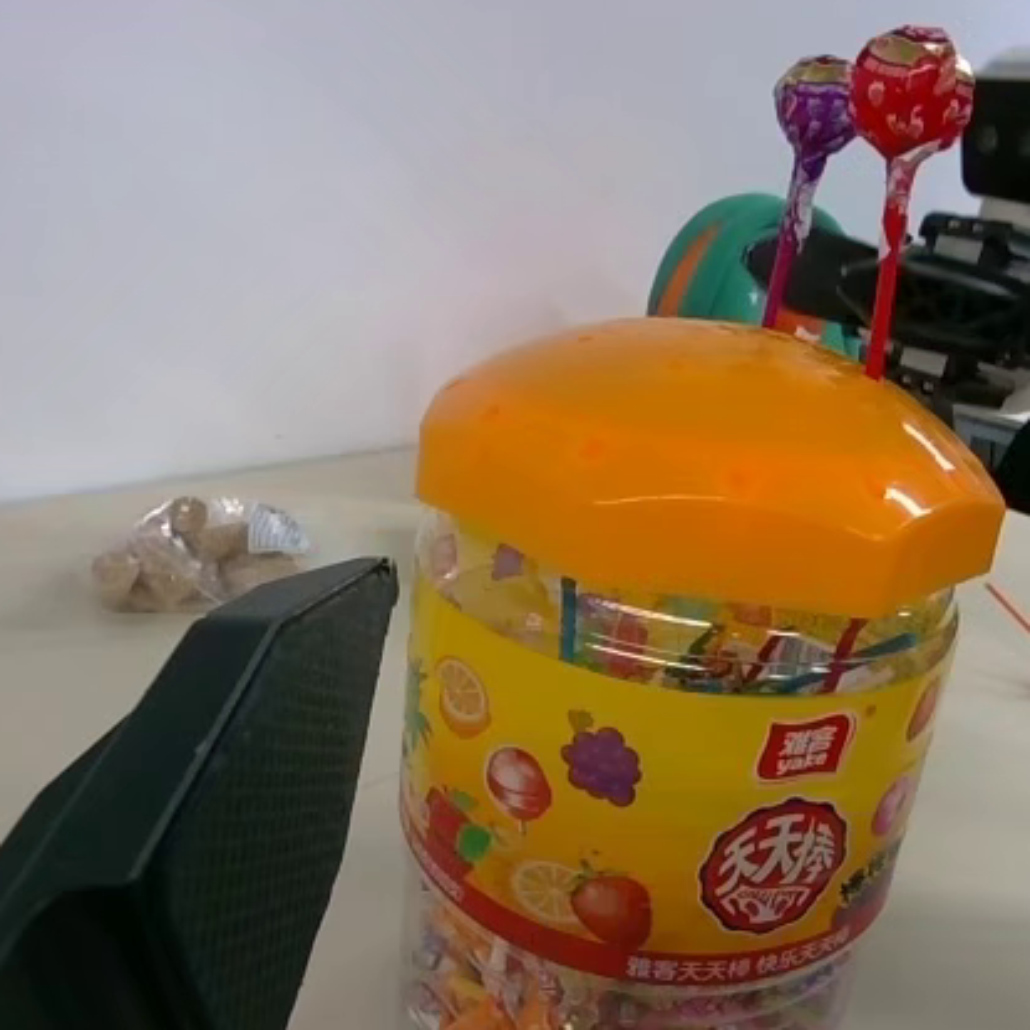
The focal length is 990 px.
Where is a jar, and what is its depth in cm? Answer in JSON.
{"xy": [698, 539], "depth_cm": 17.6}
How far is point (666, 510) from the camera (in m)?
0.175
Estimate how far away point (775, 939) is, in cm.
20.9
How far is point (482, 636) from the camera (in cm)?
19.4
